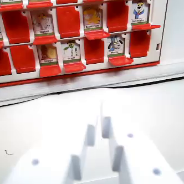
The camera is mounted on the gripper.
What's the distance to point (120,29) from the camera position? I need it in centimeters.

25.5 cm.

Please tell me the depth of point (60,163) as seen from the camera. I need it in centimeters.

6.3 cm.

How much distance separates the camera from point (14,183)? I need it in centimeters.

5.5 cm.

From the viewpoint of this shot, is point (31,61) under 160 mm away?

No.

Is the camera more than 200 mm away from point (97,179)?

Yes.

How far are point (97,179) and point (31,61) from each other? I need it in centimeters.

17.9 cm.

